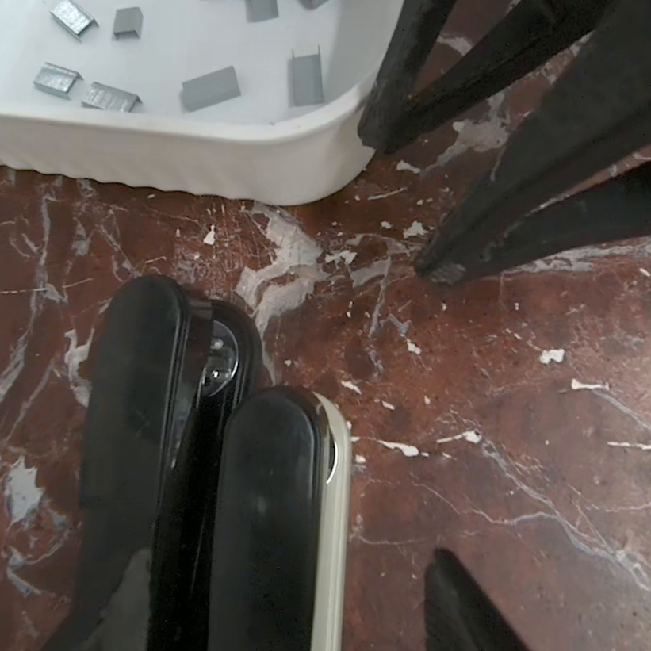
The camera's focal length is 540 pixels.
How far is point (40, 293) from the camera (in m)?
0.237
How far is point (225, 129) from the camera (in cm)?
17.3
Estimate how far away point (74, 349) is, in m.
0.225
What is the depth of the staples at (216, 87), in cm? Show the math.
Actual span ≈ 2.8 cm
Edges: (181, 99), (237, 80)
Apparent span = √((237 - 181)² + (99 - 80)²) = 59 px
Depth = focal length · actual span / apparent span = 540 · 2.8 / 59 = 25.6 cm
